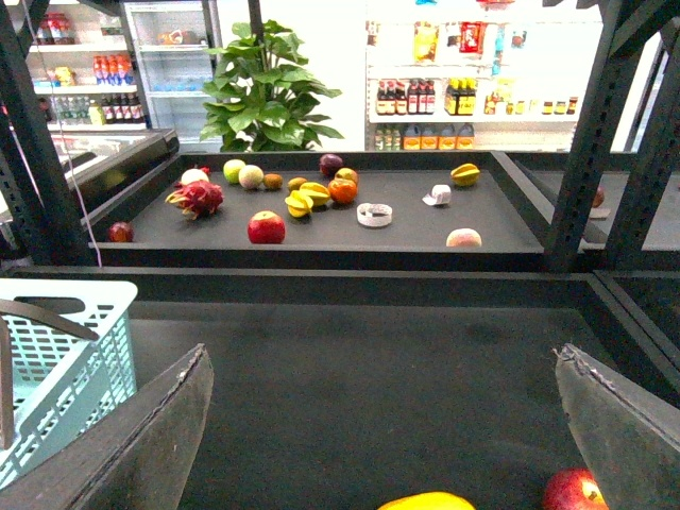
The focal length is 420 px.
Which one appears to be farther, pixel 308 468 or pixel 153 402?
pixel 308 468

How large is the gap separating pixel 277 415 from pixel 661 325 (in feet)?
2.29

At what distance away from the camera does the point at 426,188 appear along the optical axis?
1.36m

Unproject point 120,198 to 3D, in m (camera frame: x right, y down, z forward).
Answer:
(-0.629, -0.178, 1.200)

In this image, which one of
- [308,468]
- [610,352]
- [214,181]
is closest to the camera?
[308,468]

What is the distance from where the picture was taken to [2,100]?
740 millimetres

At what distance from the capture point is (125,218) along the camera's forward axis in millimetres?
1185

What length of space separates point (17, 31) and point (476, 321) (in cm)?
97.4

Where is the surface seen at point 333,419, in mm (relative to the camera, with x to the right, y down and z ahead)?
(-12, 234, 622)

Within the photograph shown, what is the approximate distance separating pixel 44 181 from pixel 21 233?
12.0 cm

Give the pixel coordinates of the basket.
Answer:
(64, 352)

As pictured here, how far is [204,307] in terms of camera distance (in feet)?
2.80

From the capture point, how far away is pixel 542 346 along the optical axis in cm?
73.6

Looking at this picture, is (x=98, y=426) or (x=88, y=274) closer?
(x=98, y=426)

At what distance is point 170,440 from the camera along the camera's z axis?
8.1 centimetres

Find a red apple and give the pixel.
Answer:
(574, 494)

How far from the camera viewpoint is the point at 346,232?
1.12 m

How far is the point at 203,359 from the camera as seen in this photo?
100 mm

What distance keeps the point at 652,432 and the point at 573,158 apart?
30.71 inches
